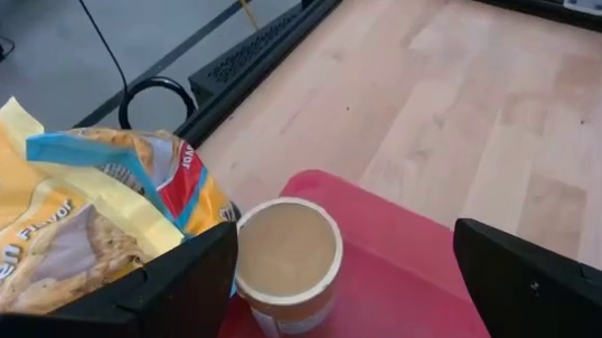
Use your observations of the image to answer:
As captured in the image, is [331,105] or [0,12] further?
[0,12]

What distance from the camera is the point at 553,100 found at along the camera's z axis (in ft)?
1.292

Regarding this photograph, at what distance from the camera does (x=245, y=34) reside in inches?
77.59

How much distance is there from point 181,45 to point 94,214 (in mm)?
1971

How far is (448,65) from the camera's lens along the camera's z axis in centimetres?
43.5

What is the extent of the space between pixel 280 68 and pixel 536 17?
1.202 ft

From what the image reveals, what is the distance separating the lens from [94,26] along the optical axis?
201.6 centimetres

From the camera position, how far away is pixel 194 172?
0.184 m

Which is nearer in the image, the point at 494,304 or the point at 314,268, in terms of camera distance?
the point at 494,304

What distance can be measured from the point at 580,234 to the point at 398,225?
6.13 inches

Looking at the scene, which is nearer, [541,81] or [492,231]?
[492,231]

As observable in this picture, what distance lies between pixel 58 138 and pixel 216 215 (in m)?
0.072

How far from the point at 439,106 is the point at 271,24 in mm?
721

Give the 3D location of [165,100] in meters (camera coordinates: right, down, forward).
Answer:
(-0.592, -0.300, 1.589)

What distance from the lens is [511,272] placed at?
0.079 meters

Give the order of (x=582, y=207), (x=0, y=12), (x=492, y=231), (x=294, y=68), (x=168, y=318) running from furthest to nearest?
(x=0, y=12), (x=294, y=68), (x=582, y=207), (x=492, y=231), (x=168, y=318)

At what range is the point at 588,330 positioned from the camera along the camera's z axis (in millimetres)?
60

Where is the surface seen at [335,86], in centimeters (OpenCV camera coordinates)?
(4.0, -9.5, 41.7)

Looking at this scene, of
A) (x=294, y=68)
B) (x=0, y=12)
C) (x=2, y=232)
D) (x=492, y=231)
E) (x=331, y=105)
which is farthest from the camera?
(x=0, y=12)

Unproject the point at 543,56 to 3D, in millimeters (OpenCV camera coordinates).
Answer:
(301, -140, 439)

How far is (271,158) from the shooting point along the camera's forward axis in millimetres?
357

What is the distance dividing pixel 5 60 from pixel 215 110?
2151mm

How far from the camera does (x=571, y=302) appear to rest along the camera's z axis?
6.3 cm
